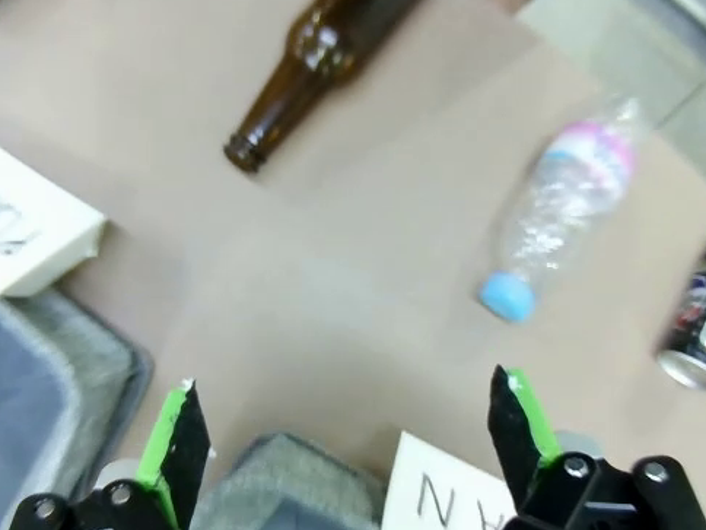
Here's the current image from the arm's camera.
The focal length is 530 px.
The image puts the point at <387, 413> at a depth of 0.267 m.
The distance from the camera to the point at <274, 59> comes out to 0.293 m.
Between the point at <387, 413> and the point at <296, 183>, the distance is 0.131 m.
